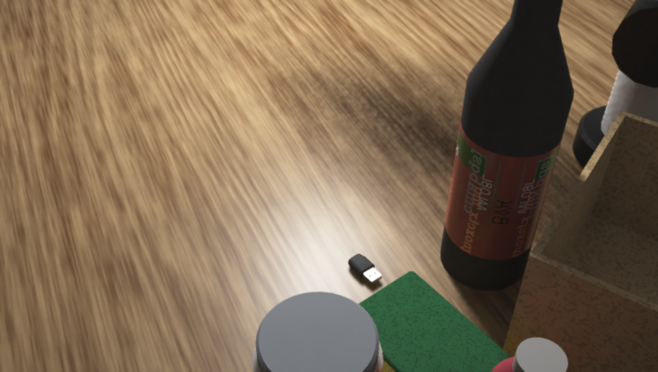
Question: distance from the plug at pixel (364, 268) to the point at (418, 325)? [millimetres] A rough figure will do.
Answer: Roughly 91 mm.

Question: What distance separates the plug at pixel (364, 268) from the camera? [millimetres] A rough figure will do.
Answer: Roughly 615 mm.

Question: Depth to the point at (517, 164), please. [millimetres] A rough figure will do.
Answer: Roughly 513 mm.

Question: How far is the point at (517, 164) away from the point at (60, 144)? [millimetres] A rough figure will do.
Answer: Roughly 491 mm.

